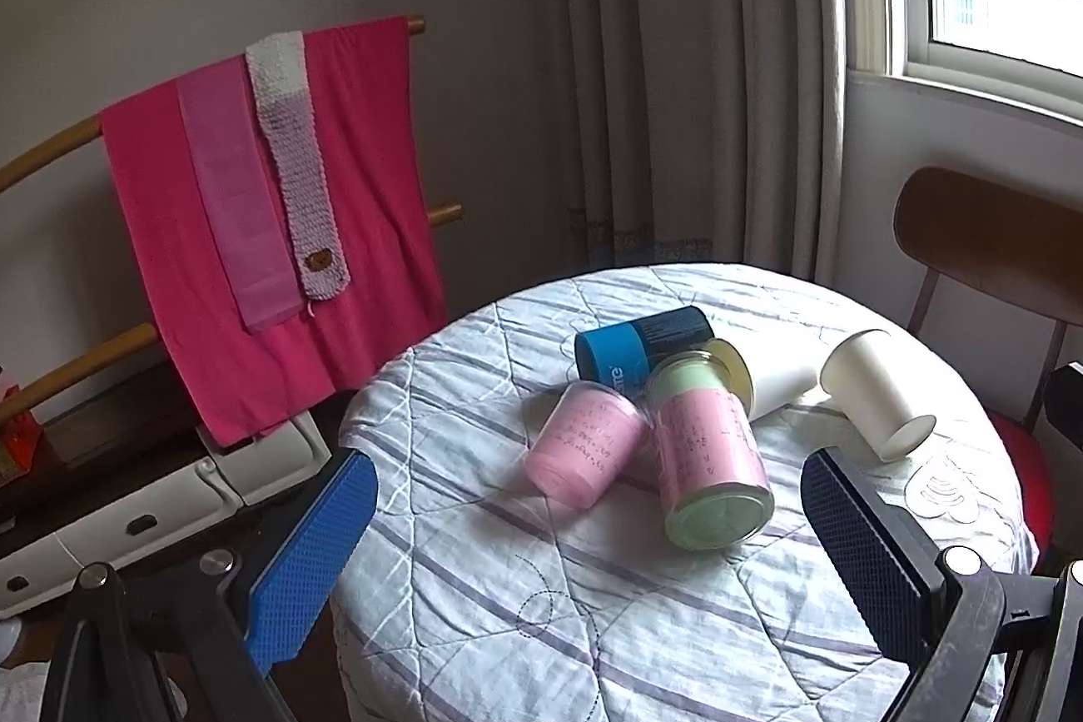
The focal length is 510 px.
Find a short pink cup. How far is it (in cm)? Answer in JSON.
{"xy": [594, 430], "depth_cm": 32.7}
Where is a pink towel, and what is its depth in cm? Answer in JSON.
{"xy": [247, 380], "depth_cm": 94.7}
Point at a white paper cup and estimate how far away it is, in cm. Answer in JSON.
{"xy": [871, 373], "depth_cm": 33.5}
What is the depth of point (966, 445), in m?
0.319
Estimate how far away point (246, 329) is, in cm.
92.9
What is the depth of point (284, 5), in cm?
98.9
